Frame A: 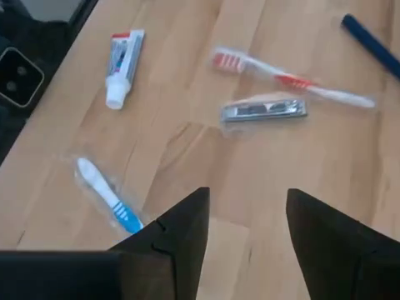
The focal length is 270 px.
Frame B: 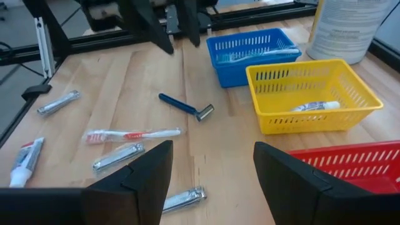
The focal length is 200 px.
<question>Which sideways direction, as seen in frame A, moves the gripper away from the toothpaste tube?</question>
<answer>right</answer>
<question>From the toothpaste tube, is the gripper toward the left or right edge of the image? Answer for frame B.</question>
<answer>right</answer>
